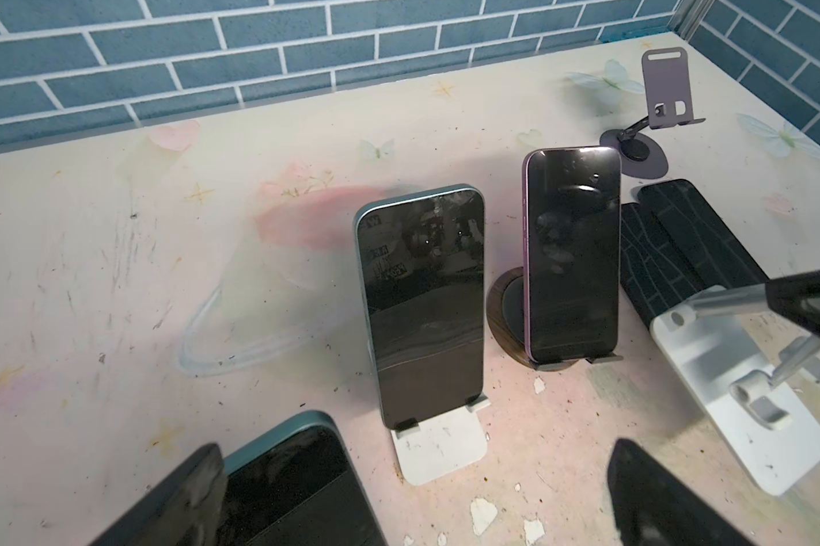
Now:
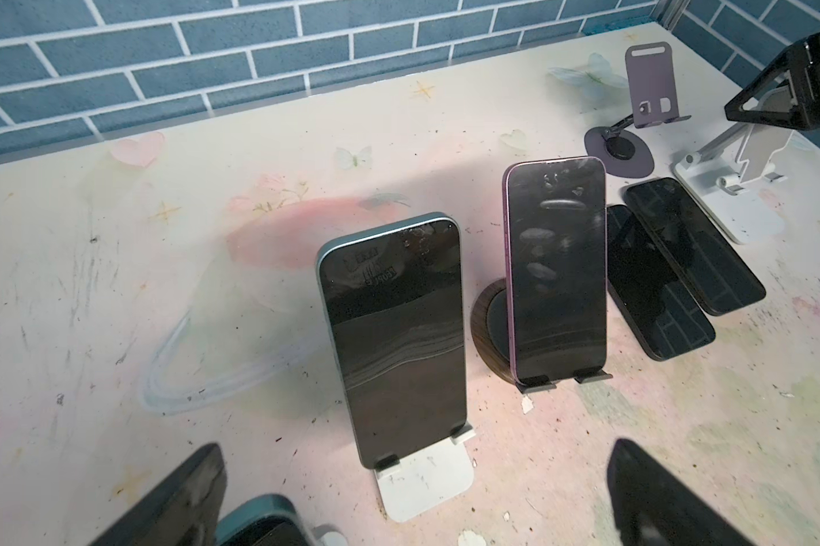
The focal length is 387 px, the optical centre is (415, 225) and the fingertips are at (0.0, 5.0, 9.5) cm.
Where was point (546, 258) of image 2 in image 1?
[562, 241]
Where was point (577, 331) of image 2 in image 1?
[589, 315]
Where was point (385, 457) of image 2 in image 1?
[404, 420]
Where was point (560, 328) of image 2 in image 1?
[573, 311]
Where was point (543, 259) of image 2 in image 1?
[559, 241]
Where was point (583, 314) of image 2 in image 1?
[595, 300]
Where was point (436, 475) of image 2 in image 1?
[450, 445]
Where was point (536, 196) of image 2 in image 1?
[555, 181]
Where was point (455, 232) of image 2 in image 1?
[481, 207]
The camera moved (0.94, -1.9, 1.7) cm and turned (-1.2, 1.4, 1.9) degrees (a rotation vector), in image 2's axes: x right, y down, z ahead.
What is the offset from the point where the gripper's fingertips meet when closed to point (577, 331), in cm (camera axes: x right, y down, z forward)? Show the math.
Same point in image 1: (589, 315)
Lens distortion: small
Corrected for the turn = (589, 315) rotated by (1.2, -1.4, -1.9) degrees = (580, 300)
Disparity in y = 300 - 331 = -31 px
Pixels from centre = 300 - 225 = 75 px
Depth = (focal length × move down - pixels from centre × move ahead) / disparity = (387 × (-1.9) - 75 × 1.7) / (-31) = (-735.3 - 127.5) / (-31) = -862.8 / (-31) = 27.8 cm
Right of the camera ≈ 11.6 cm
Down from the camera ≈ 7.1 cm
From the fingertips = (right, down, depth) - fingertips = (11.6, 7.1, 27.8) - (0.0, 5.0, 9.5) = (11.6, 2.1, 18.3) cm
Would the fingertips close on that exact spot? no
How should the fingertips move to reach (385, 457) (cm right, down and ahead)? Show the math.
Same point in image 1: (404, 420)
Lens distortion: small
Corrected for the turn = (404, 420) rotated by (1.2, -1.4, -1.9) degrees = (401, 411)
Disparity in y = 411 - 457 = -46 px
Pixels from centre = 411 - 225 = 186 px
Depth = (focal length × move down - pixels from centre × move ahead) / disparity = (387 × (-1.9) - 186 × 1.7) / (-46) = (-735.3 - 316.2) / (-46) = -1051.5 / (-46) = 22.9 cm
Right of the camera ≈ -1.7 cm
Down from the camera ≈ 12.8 cm
From the fingertips = (right, down, depth) - fingertips = (-1.7, 12.8, 22.9) - (0.0, 5.0, 9.5) = (-1.7, 7.8, 13.4) cm
Would the fingertips close on that exact spot? no
